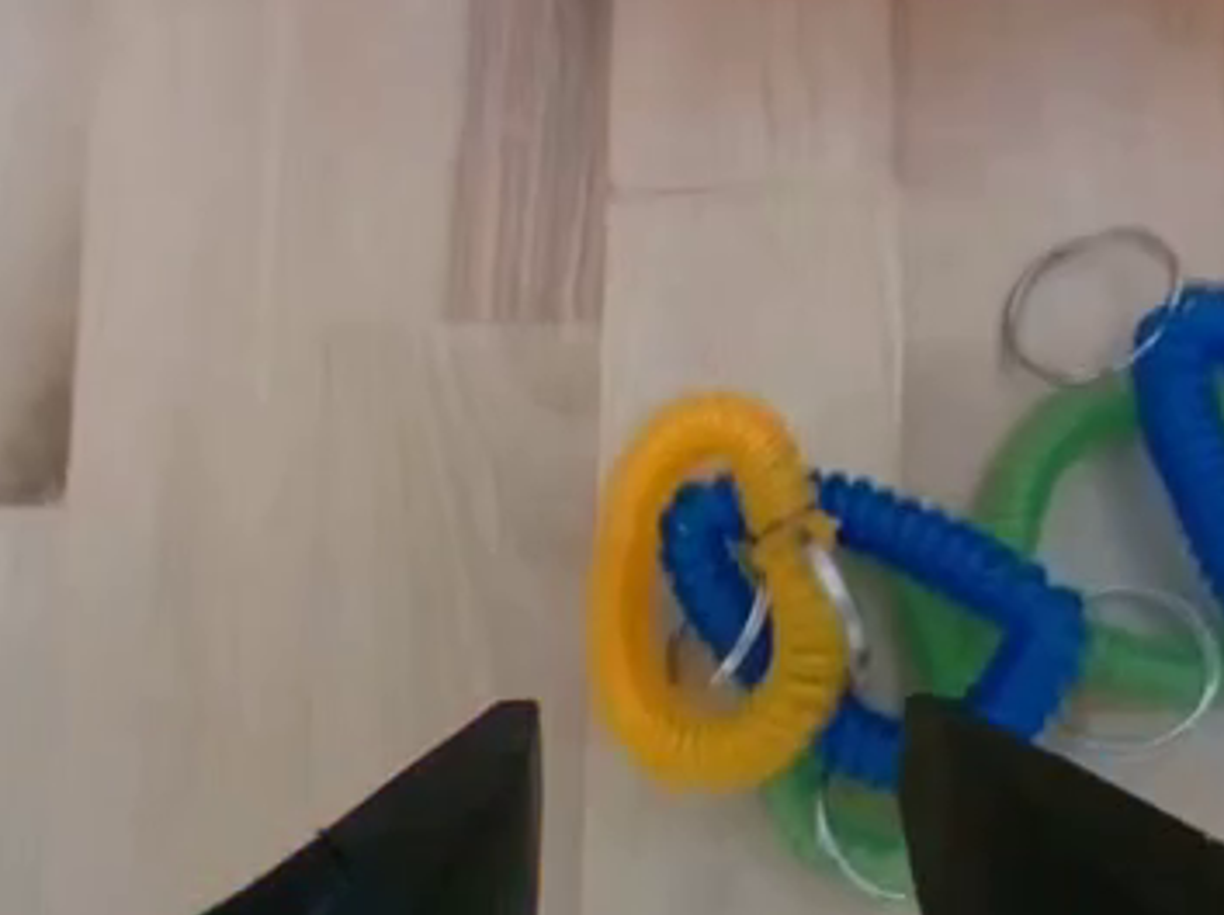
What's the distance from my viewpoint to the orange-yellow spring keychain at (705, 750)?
155 mm

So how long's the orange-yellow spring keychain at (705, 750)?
55 mm

